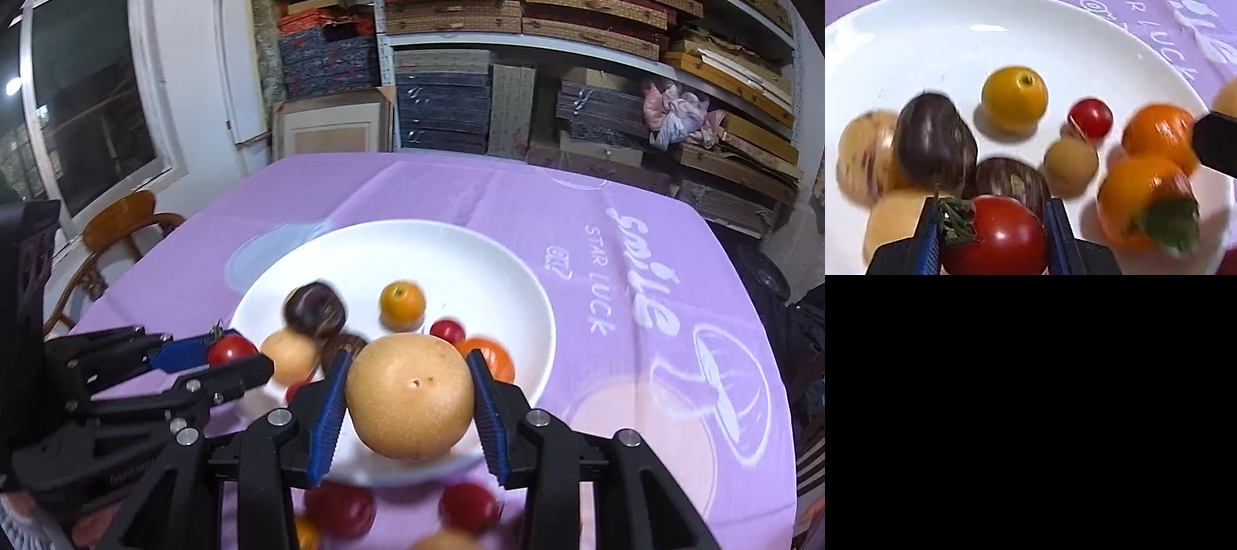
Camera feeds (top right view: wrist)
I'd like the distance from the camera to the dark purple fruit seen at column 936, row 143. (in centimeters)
16.7

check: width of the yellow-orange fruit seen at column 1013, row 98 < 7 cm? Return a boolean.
True

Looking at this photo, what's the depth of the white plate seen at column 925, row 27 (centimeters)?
28.3

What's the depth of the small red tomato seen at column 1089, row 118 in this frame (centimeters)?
22.8

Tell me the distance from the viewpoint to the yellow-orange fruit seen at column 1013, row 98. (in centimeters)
22.0

